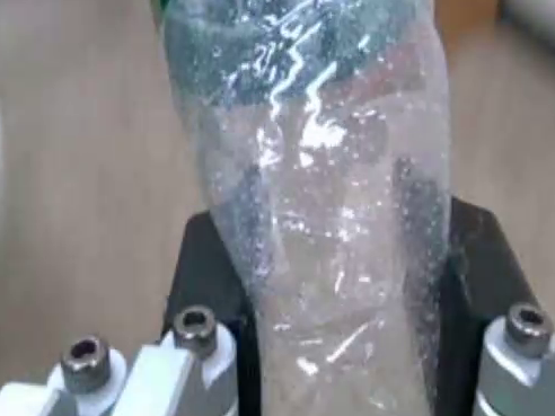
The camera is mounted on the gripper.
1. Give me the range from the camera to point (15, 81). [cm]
72.7 centimeters
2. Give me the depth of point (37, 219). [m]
0.597 meters
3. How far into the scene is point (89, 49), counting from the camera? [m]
0.790 meters
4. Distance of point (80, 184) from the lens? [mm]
635 millimeters
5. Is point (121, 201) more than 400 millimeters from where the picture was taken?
Yes
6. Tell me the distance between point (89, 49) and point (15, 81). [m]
0.110 meters
